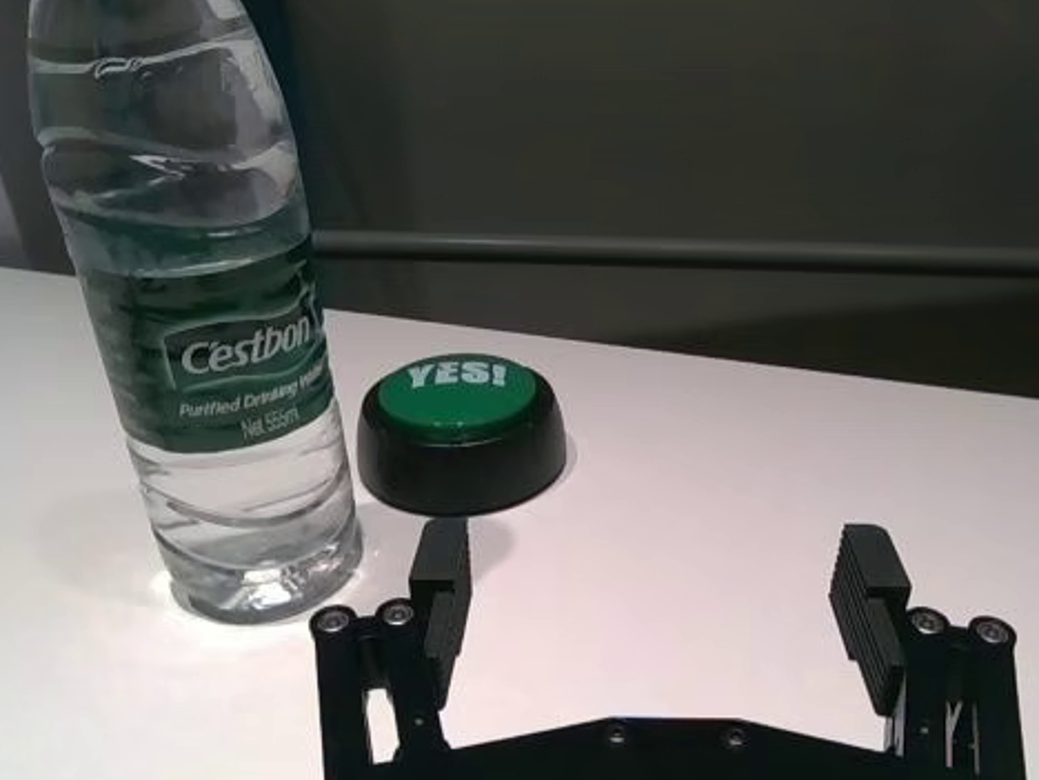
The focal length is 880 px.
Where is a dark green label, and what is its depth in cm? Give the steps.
Pixel: (214, 356)
Endpoints: (107, 368), (322, 334)
Apparent size = sqrt((322 - 107)^2 + (368 - 334)^2) = 218 px
Real size: about 5.6 cm
Distance = focal length * real size / apparent size = 880 * 5.6 / 218 = 22.6 cm
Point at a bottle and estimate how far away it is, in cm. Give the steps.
Pixel: (154, 94)
Endpoints: (81, 279), (306, 220)
Apparent size = sqrt((306 - 81)^2 + (279 - 220)^2) = 233 px
Real size: about 5.7 cm
Distance = focal length * real size / apparent size = 880 * 5.7 / 233 = 21.5 cm
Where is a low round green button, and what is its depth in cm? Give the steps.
Pixel: (449, 396)
Endpoints: (378, 396), (533, 396)
Apparent size = 533 - 378 = 155 px
Real size: about 5.9 cm
Distance = focal length * real size / apparent size = 880 * 5.9 / 155 = 33.5 cm
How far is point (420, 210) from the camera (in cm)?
90.6
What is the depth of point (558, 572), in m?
0.299
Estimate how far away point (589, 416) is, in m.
0.388
